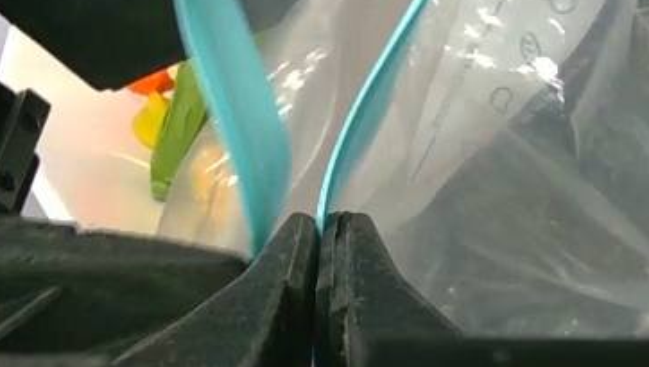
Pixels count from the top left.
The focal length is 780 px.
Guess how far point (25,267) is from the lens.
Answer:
Approximately 13.3 centimeters.
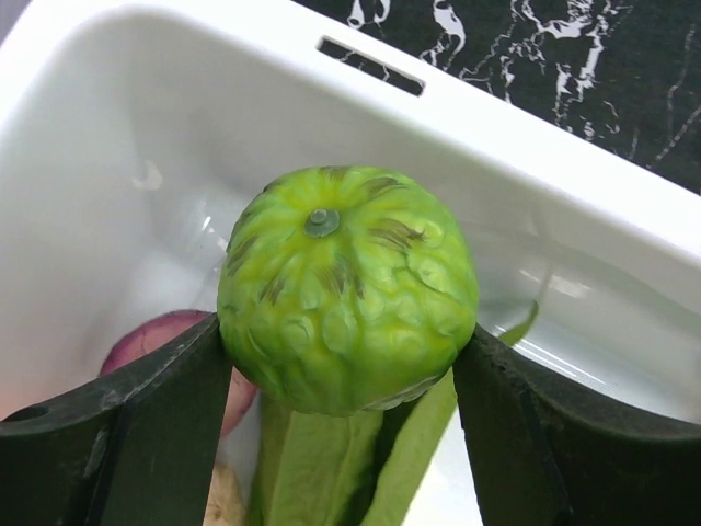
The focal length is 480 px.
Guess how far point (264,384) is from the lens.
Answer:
Approximately 11.6 centimeters.
